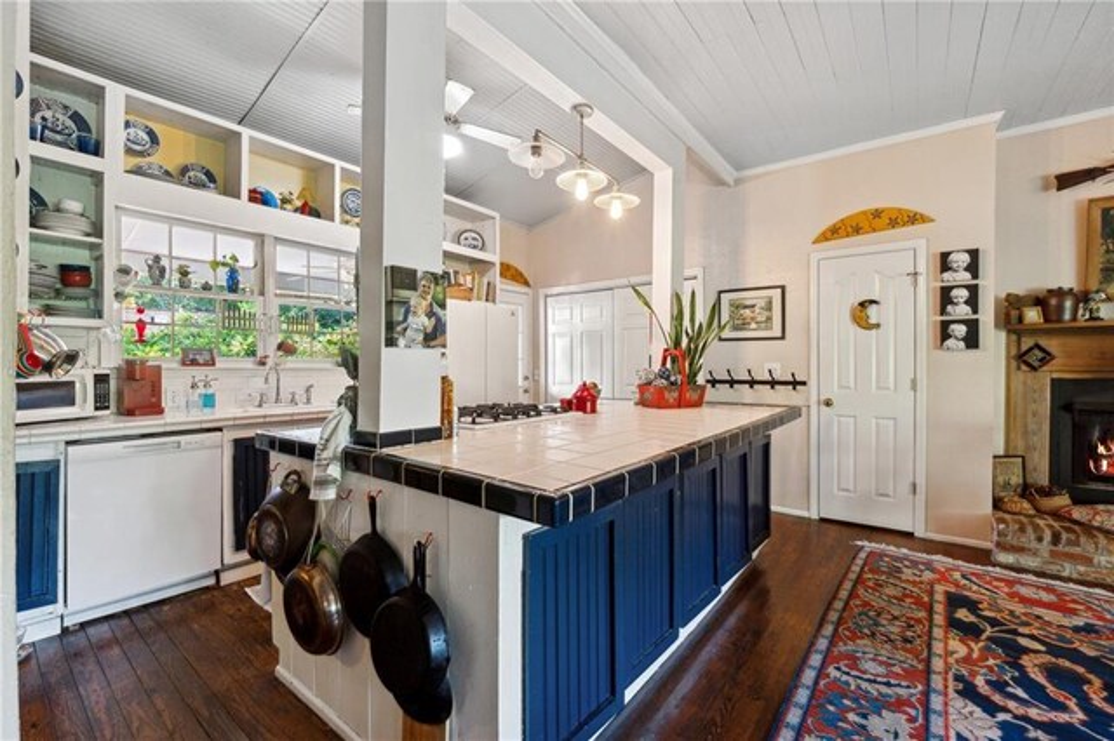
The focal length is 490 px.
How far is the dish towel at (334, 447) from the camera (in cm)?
144.7
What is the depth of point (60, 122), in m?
2.482
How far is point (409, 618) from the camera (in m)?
1.184
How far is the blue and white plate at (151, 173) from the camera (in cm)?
275.8
